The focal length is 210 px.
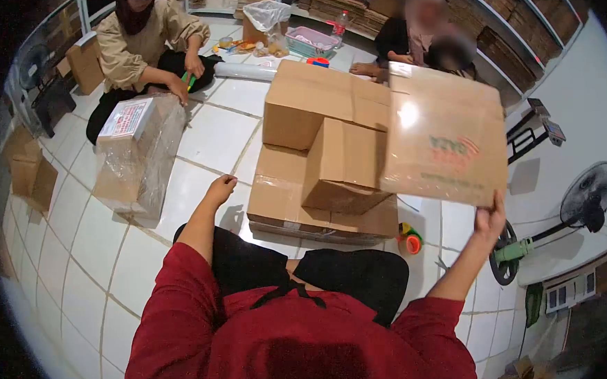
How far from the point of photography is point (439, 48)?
95.1 cm

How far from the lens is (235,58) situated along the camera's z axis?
1017 mm

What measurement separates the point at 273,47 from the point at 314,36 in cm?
29.8

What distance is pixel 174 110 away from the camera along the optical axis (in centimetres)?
64.4

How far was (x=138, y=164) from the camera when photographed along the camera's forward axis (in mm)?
464

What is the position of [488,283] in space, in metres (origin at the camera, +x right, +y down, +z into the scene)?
(0.951, 0.498, 0.706)

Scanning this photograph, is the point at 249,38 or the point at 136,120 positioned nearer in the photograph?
the point at 136,120

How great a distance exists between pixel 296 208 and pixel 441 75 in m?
0.486

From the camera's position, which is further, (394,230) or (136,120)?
(394,230)

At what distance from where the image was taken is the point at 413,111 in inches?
13.88

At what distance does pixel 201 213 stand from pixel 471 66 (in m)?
1.962

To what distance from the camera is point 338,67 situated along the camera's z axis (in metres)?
1.161

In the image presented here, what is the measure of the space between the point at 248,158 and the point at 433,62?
1.239 metres

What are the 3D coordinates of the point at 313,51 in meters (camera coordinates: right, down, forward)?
(0.052, -0.835, 1.096)

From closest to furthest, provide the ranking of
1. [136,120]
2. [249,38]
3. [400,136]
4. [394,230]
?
[400,136] → [136,120] → [394,230] → [249,38]

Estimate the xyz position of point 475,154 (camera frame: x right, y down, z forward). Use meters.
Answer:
(0.331, -0.068, 0.308)

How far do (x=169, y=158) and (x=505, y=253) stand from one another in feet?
5.618

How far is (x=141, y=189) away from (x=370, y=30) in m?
1.528

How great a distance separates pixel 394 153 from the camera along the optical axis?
14.02 inches

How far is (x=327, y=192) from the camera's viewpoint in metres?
0.508

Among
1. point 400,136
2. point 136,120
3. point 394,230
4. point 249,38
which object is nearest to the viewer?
point 400,136

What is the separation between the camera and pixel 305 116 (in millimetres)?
515
